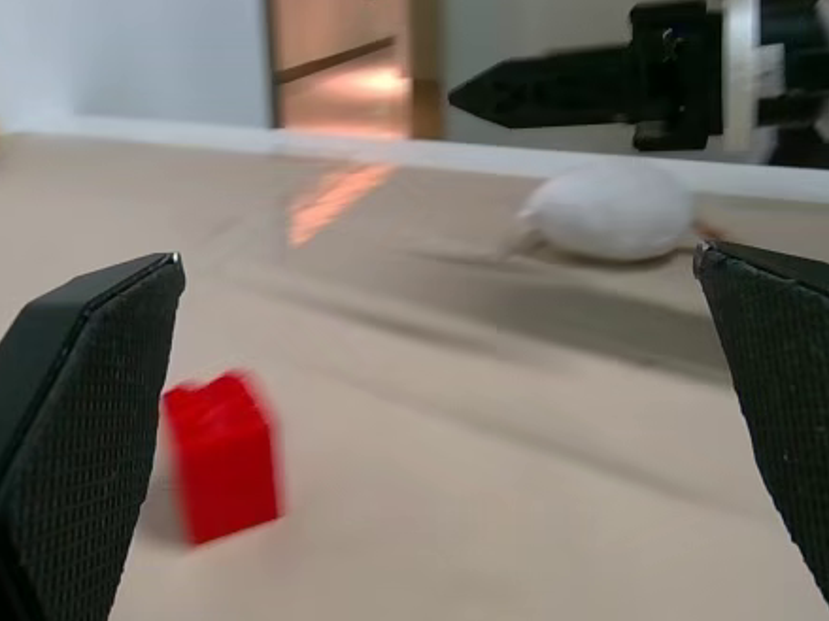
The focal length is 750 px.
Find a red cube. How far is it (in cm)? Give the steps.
Location: (218, 423)
Edges: (214, 380), (234, 530)
Apparent size = sqrt((234 - 214)^2 + (530 - 380)^2) = 151 px
Real size: about 4.6 cm
Distance = focal length * real size / apparent size = 750 * 4.6 / 151 = 22.8 cm
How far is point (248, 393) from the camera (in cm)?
23.6
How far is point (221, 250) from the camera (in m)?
0.449
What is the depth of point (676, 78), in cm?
26.4
